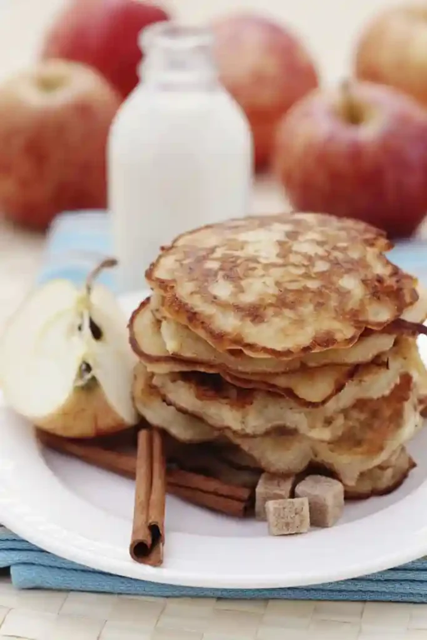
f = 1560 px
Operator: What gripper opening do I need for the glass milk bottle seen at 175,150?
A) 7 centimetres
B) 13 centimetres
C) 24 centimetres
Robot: A)
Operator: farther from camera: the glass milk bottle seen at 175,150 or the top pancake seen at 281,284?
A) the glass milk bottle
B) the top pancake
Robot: A)
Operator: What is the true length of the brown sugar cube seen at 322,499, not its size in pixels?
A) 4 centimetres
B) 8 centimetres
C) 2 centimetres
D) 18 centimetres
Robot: C)
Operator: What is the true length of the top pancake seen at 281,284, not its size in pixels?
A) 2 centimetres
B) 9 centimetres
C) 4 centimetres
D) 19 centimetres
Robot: B)
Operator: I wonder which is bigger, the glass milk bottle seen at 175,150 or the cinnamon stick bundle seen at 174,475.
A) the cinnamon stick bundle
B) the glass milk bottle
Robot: B)
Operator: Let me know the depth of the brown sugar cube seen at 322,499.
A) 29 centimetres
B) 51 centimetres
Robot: B)
